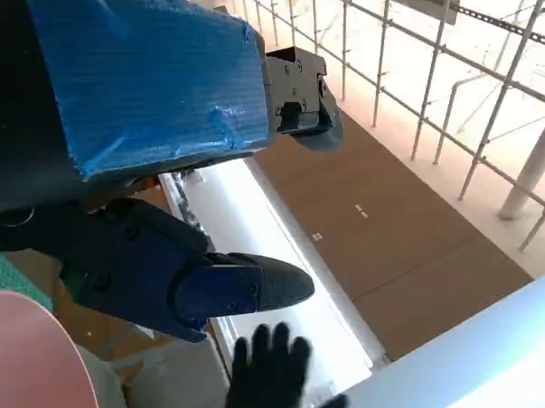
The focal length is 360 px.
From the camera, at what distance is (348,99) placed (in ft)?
10.87

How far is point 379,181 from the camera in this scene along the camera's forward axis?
2158 millimetres

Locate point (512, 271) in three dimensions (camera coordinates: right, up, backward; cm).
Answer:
(112.4, -31.6, -163.6)

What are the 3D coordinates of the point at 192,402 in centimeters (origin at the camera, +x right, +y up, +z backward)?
(-29.7, -74.1, -130.3)

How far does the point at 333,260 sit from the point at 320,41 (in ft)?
8.57

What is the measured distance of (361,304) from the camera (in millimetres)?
1688

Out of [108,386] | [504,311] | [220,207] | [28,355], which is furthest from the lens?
[220,207]

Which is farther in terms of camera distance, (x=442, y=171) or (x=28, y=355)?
(x=442, y=171)

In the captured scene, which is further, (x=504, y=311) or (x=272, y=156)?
(x=272, y=156)

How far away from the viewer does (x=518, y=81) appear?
2.17m

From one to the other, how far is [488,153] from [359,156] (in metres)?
0.87

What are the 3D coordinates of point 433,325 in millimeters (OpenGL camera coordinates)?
(717, -542, -1554)

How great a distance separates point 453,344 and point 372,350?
2.541 ft

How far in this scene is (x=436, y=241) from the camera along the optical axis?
1.81 m

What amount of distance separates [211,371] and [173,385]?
0.15m

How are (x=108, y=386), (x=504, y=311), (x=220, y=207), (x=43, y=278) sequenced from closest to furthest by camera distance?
(x=504, y=311) < (x=108, y=386) < (x=43, y=278) < (x=220, y=207)

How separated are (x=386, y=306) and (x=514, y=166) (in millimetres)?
1361

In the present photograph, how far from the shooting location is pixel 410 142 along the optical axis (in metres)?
2.73

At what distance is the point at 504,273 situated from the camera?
5.366 feet

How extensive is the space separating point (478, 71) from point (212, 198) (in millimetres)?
2036

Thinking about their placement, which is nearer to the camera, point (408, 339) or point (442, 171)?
point (408, 339)

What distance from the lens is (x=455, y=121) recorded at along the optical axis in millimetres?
2541

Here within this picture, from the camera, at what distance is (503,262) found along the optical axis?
167.2 cm
